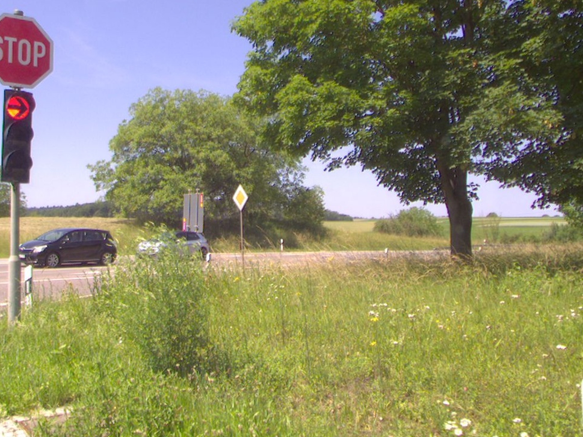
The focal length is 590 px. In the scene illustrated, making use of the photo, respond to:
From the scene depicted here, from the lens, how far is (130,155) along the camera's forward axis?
56.0 metres

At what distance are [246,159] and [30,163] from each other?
46.6 metres

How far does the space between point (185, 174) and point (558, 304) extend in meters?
42.3

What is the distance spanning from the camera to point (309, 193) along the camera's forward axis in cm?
6072

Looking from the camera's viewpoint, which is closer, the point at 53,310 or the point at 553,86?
the point at 53,310

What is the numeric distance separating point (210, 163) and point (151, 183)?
5.65m

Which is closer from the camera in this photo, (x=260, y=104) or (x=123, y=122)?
(x=260, y=104)

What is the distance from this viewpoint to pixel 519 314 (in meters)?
7.72

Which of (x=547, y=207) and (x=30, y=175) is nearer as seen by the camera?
(x=30, y=175)

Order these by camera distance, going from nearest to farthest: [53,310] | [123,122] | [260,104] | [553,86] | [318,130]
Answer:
[53,310]
[553,86]
[318,130]
[260,104]
[123,122]

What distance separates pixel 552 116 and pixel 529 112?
18.2 inches

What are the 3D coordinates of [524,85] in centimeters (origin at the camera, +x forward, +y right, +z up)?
(1239, 456, 253)

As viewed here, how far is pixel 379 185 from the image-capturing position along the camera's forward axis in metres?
16.5

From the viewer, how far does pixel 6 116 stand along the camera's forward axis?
703 cm

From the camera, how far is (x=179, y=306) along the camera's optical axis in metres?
5.17

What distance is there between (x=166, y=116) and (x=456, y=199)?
3914cm

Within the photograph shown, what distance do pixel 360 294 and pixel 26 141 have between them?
16.0 feet

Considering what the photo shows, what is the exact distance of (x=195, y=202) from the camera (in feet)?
139

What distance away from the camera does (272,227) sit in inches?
2294

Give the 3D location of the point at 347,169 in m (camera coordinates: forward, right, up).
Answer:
(14.69, 1.33, 1.15)

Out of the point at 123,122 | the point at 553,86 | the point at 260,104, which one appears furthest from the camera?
the point at 123,122

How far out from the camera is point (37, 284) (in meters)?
9.36

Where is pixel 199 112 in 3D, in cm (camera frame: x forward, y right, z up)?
(5240, -830, 911)
